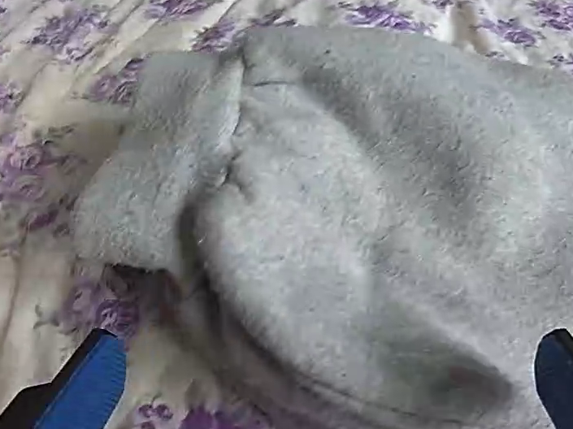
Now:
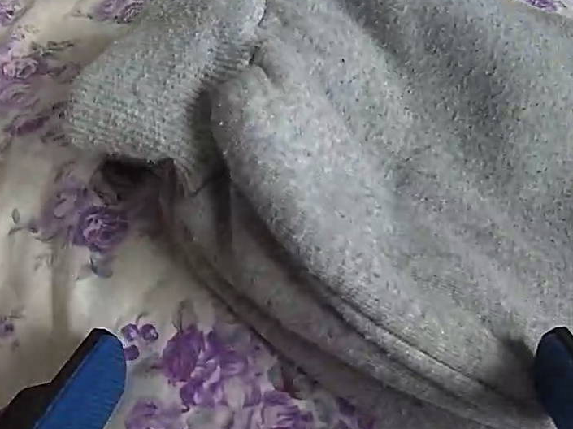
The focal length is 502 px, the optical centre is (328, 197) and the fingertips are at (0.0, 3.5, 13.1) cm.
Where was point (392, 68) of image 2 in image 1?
[364, 151]
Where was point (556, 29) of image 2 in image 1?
[523, 84]
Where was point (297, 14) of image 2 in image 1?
[269, 116]
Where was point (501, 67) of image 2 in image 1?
[466, 141]
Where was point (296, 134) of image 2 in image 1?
[266, 245]
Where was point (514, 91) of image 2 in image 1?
[479, 162]
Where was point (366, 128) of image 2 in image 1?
[342, 214]
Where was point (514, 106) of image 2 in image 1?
[480, 176]
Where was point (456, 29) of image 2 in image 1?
[420, 109]
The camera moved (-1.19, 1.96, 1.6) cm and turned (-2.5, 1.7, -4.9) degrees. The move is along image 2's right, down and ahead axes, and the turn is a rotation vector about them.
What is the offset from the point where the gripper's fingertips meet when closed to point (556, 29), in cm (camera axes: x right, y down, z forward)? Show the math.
In image 1: (523, 84)
Lens distortion: too large to triangulate
Depth by eye ≈ 17.9 cm
Right of the camera ≈ 9.2 cm
Down from the camera ≈ -6.8 cm
From the fingertips = (right, down, depth) - fingertips = (9.2, -6.8, 17.9) - (0.0, 3.5, 13.1) = (9.2, -10.3, 4.8) cm
If I closed now, would that point be between the fingertips? no
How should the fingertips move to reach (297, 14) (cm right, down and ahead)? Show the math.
In image 1: (269, 116)
Lens distortion: too large to triangulate
Depth by eye ≈ 14.3 cm
Right of the camera ≈ -0.9 cm
Down from the camera ≈ -5.5 cm
From the fingertips = (right, down, depth) - fingertips = (-0.9, -5.5, 14.3) - (0.0, 3.5, 13.1) = (-0.9, -9.0, 1.2) cm
If I closed now, would that point be between the fingertips? no
